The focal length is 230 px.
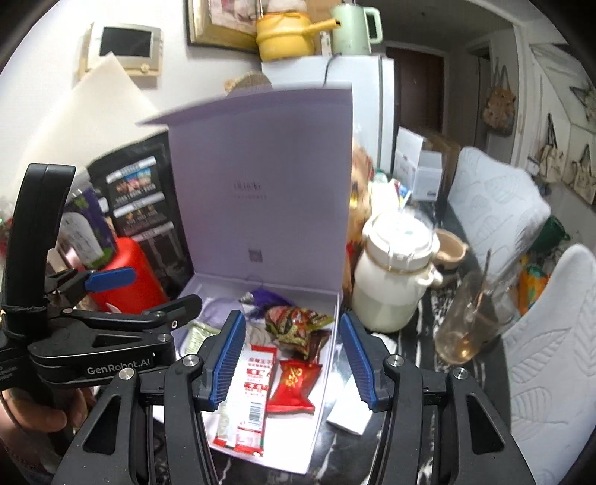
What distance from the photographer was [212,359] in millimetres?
78

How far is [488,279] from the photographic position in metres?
0.216

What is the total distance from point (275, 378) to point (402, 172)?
70.7 centimetres

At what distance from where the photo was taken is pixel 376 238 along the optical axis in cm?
23.9

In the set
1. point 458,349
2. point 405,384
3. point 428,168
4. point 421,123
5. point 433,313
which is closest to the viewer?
point 405,384

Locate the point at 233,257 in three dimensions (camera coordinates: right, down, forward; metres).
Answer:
(-0.081, 0.005, 0.305)

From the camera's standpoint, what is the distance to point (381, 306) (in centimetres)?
25.8

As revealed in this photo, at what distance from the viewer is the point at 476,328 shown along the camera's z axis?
0.197 metres

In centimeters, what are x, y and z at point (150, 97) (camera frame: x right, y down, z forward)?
(-35.6, -39.2, 38.8)

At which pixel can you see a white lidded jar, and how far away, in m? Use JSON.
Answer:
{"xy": [395, 276], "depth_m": 0.230}

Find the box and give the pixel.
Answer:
(328, 354)

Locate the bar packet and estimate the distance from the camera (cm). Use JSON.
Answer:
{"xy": [250, 396], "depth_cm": 22.3}

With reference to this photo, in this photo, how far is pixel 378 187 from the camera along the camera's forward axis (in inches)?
20.73

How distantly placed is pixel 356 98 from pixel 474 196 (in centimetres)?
53.2

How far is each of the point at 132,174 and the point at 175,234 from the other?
117 mm

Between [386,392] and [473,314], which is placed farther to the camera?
[473,314]

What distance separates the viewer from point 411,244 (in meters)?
0.214

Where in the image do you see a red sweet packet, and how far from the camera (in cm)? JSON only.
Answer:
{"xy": [294, 384], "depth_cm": 22.2}

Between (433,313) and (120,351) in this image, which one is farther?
(433,313)

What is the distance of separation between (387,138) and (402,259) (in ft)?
2.417

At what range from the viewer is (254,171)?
0.235 metres
